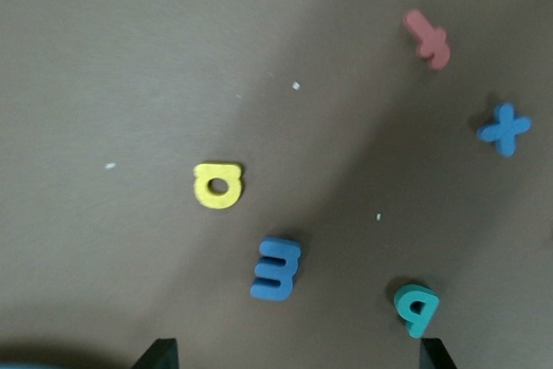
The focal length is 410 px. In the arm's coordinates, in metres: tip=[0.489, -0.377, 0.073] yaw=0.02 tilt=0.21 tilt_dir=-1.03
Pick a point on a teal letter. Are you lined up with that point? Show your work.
Teal letter: pixel (417, 307)
Spot straight below the gripper: (293, 264)
Error right in the picture ≈ 0.076 m
Error up in the picture ≈ -0.038 m
Picture right, in the arm's axes = (cos(yaw), sin(yaw)) = (cos(0.02), sin(0.02)) = (1.000, 0.020)
Picture up, in the arm's axes = (-sin(yaw), cos(yaw)) = (-0.020, 1.000)
Move = error right × picture right + error up × picture up = 0.076 × (1.000, 0.020) + (-0.038) × (-0.020, 1.000) = (0.077, -0.036) m
Goal = tip + move = (0.489, -0.377) + (0.077, -0.036) = (0.566, -0.413) m
Distance to move = √(0.077² + (-0.036)²) = 0.085 m
Lined up (within 0.02 m)? 0.085 ≥ 0.02, so no
